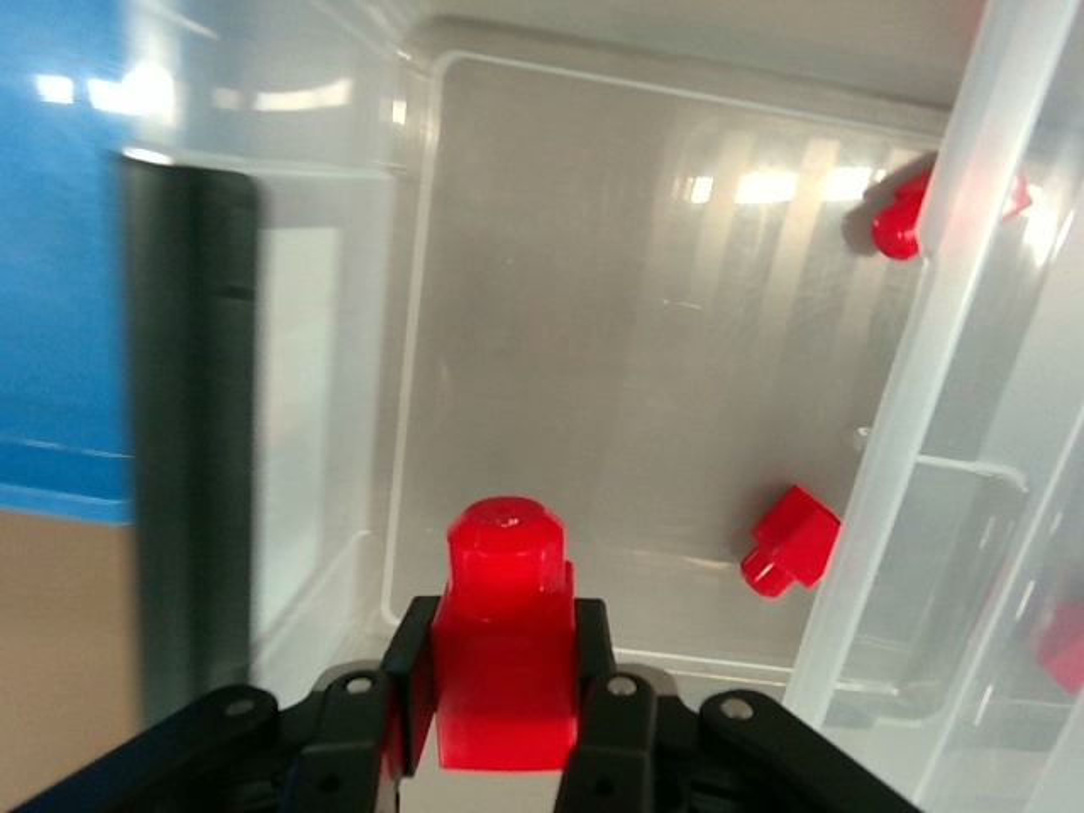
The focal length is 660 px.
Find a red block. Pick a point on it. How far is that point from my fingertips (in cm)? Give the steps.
Where the fingertips would meet: at (506, 661), depth ≈ 16.4 cm
Red block: at (503, 625), depth ≈ 13.9 cm
Ahead = object depth − fingertip depth = 13.9 − 16.4 = -2.5 cm
Right of the fingertips ≈ 0.1 cm
Down from the fingertips ≈ -1.7 cm
Distance = √(ahead² + right² + down²) = √((-2.5)² + 0.1² + (-1.7)²) = 3.0 cm
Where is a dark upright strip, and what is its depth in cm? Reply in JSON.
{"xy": [195, 441], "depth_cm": 17.0}
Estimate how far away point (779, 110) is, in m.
0.307
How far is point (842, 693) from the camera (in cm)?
22.8
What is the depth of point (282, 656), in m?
0.284
